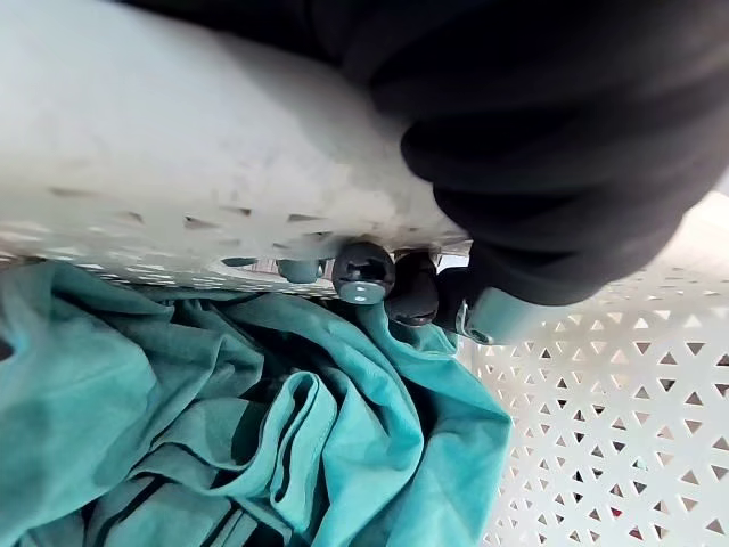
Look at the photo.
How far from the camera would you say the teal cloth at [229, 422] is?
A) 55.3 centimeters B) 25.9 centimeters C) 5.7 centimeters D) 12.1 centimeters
D
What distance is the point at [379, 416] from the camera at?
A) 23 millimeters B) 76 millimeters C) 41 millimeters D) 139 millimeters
D
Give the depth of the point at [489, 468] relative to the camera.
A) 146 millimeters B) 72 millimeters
A
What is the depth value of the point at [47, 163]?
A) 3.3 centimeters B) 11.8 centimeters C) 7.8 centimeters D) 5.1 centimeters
D
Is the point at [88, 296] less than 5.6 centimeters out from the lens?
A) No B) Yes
A
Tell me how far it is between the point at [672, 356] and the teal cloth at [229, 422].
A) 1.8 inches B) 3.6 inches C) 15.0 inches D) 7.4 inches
D
